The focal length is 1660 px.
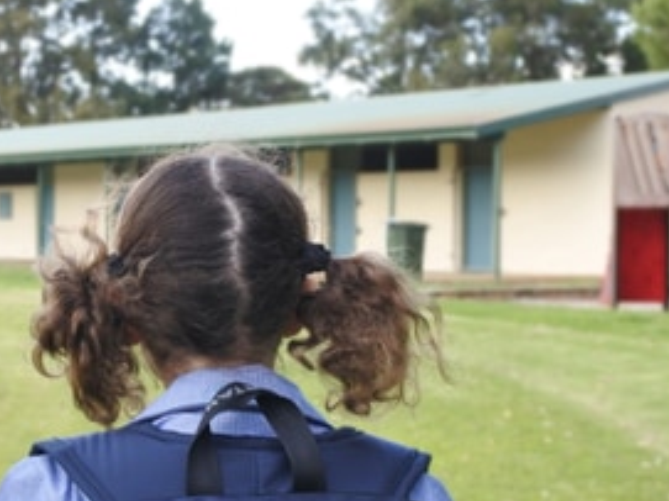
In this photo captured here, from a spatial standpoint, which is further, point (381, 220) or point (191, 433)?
point (381, 220)

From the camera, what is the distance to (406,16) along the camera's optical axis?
192 feet

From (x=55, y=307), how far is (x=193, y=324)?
252 mm

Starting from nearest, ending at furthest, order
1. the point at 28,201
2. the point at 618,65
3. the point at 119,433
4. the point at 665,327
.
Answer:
the point at 119,433, the point at 665,327, the point at 28,201, the point at 618,65

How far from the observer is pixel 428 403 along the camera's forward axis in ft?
33.8

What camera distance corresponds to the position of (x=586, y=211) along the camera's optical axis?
1019 inches

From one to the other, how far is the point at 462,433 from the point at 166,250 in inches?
285

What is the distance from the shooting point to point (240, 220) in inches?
79.6

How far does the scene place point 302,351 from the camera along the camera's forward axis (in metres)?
2.31

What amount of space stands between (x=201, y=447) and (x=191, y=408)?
16 centimetres

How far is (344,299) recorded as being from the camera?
2.17 m

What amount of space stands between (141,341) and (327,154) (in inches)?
1101

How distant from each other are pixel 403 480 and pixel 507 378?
32.5ft

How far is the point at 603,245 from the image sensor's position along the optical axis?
83.9 feet

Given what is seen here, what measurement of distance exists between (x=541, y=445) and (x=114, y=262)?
6856 millimetres

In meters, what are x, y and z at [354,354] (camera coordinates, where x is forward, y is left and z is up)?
(2.20, -0.03, -0.14)

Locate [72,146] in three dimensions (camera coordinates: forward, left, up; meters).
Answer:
(32.42, 5.13, 2.04)

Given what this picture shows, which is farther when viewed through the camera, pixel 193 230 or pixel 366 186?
pixel 366 186

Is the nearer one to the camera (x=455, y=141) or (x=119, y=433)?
(x=119, y=433)

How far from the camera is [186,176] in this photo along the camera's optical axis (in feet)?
6.73

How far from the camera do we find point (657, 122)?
1964 cm

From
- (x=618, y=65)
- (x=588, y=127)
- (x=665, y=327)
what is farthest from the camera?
(x=618, y=65)

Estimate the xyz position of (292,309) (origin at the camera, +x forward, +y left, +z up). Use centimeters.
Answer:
(211, 5, -8)
